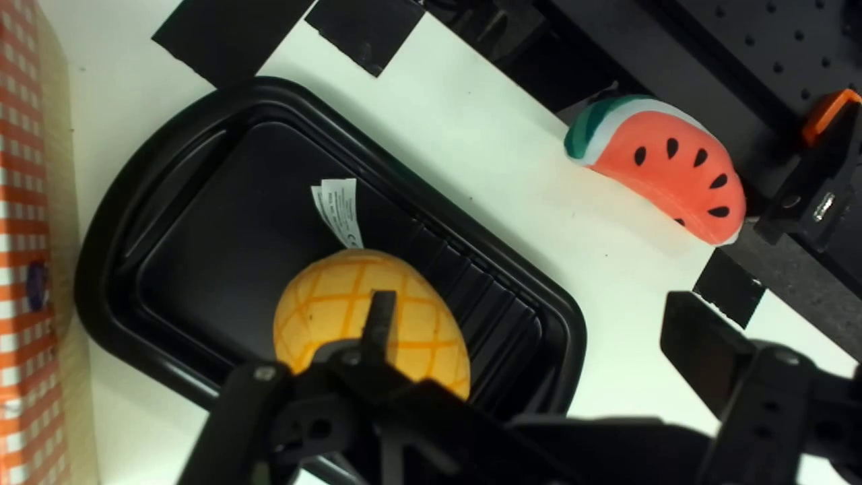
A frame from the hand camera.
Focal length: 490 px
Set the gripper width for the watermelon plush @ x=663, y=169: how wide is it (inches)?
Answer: 1.9
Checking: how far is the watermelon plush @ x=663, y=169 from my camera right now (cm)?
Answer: 26.7
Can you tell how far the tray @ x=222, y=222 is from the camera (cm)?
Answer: 26.1
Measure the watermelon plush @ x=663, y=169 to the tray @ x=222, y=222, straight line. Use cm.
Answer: 23.8
